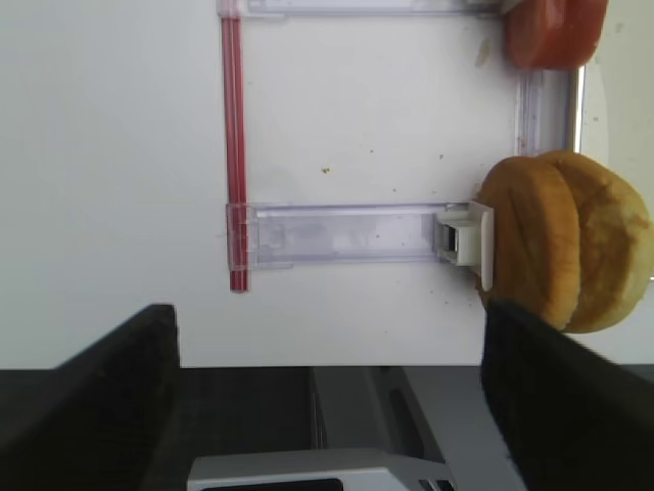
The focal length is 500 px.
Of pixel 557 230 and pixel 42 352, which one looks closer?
pixel 557 230

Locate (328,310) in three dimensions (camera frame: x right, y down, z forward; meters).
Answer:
(0.000, 0.053, 0.300)

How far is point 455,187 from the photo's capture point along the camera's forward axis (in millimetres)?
291

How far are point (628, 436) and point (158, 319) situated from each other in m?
0.087

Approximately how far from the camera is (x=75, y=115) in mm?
280

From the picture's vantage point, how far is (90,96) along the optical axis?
0.915 ft

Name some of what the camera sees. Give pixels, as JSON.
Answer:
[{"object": "clear plastic stop", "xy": [466, 232]}]

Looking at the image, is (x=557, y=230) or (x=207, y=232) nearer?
(x=557, y=230)

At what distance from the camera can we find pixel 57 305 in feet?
0.969

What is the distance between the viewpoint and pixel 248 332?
301 mm

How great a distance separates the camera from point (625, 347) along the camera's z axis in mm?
310

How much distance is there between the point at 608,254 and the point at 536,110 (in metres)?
0.100

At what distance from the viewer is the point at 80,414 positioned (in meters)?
0.077

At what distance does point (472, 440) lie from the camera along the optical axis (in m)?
0.524

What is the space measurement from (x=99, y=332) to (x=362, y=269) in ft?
0.525

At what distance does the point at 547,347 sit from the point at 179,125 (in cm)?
24.0

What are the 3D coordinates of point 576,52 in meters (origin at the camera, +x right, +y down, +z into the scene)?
(0.113, -0.077, 0.229)

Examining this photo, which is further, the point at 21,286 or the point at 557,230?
the point at 21,286
